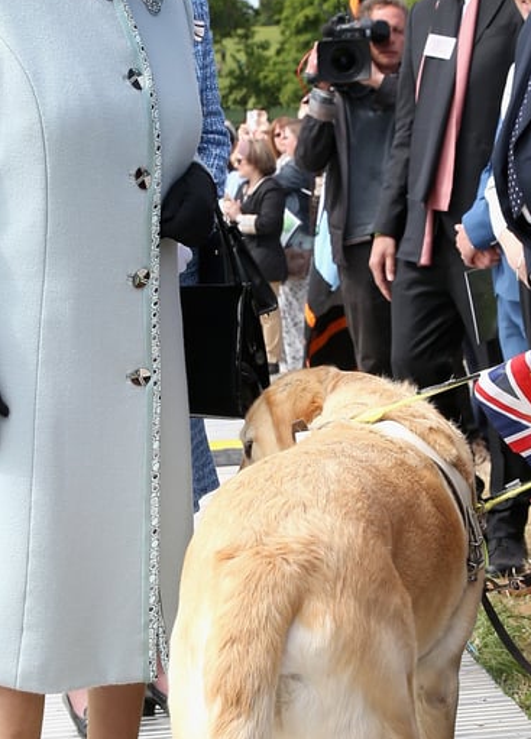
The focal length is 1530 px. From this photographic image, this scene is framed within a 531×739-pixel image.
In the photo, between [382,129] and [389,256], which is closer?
[389,256]

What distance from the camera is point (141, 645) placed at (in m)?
3.42

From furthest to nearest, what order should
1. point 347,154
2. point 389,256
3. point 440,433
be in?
point 347,154, point 389,256, point 440,433

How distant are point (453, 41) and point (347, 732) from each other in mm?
4270

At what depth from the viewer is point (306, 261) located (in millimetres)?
12516

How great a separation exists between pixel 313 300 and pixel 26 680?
6.14 m

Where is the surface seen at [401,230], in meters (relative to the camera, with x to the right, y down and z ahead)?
(0.59, -0.61, 6.64)

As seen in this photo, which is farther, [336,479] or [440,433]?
[440,433]

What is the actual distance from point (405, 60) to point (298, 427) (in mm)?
3332

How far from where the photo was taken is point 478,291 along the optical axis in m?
5.94

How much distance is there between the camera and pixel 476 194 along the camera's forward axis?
6187mm

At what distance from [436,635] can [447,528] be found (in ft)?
0.81

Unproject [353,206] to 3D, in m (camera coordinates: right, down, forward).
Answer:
(0.46, -0.84, 7.86)

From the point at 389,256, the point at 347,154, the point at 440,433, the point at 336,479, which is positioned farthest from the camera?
the point at 347,154

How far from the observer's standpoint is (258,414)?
12.7 feet

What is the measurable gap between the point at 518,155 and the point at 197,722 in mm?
2819

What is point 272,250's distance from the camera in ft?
40.3

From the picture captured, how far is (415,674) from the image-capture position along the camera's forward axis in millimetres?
3036

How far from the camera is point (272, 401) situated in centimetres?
384

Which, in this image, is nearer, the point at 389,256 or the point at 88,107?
the point at 88,107

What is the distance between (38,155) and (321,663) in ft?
4.20

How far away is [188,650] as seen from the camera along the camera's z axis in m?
2.70

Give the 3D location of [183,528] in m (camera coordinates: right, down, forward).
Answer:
(-0.19, 0.37, 3.55)
